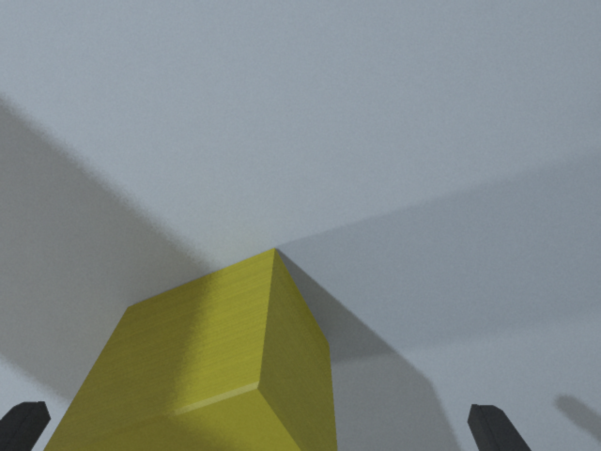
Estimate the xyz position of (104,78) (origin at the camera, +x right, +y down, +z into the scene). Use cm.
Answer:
(-6.2, -4.6, 13.4)

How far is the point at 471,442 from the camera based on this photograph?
211 mm

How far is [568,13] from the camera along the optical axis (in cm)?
12.5

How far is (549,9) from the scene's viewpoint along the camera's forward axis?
0.125m

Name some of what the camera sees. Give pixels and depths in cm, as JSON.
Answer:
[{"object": "block", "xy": [210, 371], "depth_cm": 11.4}]

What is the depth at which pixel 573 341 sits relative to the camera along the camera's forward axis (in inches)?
7.15

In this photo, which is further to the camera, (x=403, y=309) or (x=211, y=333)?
(x=403, y=309)

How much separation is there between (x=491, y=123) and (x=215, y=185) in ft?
0.313

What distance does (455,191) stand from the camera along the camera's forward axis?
15.1 centimetres

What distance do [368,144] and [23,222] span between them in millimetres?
129

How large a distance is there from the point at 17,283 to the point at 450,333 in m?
0.178

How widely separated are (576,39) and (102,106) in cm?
14.9

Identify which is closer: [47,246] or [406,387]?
[47,246]

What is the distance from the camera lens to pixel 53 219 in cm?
15.6

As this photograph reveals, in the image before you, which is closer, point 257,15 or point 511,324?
point 257,15

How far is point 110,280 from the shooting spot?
168 mm

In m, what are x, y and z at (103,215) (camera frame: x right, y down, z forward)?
(-0.072, -0.004, 0.156)

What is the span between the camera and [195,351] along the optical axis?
124mm
